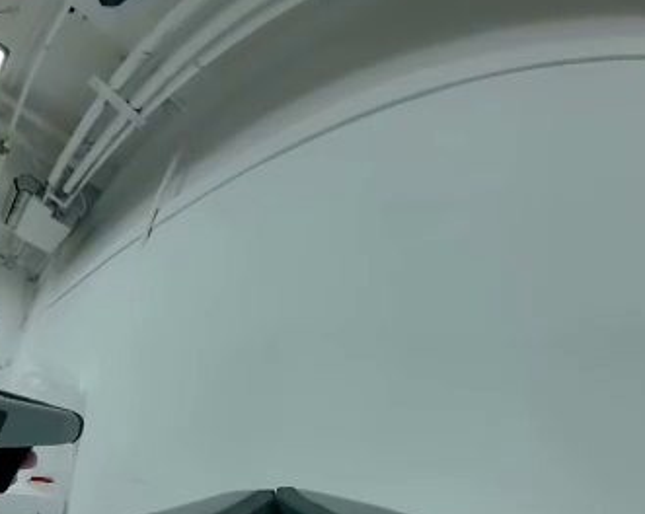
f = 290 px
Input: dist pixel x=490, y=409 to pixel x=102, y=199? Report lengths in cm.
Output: Close to 371.1 centimeters.
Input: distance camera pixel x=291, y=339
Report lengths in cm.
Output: 58.1 centimeters.
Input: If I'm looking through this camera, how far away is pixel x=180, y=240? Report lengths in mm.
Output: The depth is 1141 millimeters.
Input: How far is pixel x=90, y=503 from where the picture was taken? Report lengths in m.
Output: About 0.555 meters from the camera.
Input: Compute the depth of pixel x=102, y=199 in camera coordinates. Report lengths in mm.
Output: Depth: 2794 millimeters.
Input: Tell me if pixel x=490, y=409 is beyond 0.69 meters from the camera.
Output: no
